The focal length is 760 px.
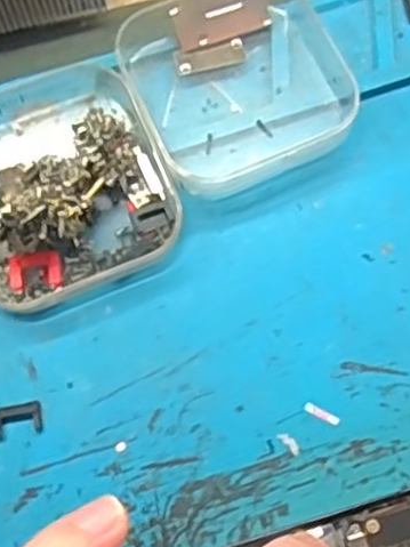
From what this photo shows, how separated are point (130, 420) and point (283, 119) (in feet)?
0.337

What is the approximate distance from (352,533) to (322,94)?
13.1 cm

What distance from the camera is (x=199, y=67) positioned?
243 mm

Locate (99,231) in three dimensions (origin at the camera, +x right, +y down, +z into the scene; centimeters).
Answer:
(-3.1, -1.3, 22.8)

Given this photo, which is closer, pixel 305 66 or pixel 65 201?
pixel 65 201

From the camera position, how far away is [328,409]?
0.702 ft

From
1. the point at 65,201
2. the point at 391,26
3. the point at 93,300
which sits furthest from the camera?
the point at 391,26

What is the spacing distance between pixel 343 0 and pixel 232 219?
8.6 centimetres

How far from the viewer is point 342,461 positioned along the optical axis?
0.688ft

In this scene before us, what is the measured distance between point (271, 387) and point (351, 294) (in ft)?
0.123

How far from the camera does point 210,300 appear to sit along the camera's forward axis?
0.223 meters

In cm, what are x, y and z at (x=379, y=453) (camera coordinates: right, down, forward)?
(4.9, 5.0, 21.0)

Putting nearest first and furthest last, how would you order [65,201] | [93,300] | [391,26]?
[65,201], [93,300], [391,26]

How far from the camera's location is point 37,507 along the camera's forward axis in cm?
20.8

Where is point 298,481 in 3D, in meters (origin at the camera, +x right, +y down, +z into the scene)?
(0.026, 0.057, 0.208)

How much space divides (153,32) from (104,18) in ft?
0.071

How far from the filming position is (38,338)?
22.2 cm

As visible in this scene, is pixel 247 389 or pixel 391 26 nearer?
pixel 247 389

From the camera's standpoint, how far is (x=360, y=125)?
0.240m

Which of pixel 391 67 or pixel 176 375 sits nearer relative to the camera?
pixel 176 375

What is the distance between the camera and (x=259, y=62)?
24.4cm

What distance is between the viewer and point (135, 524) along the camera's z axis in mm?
206

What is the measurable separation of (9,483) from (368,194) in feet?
0.441
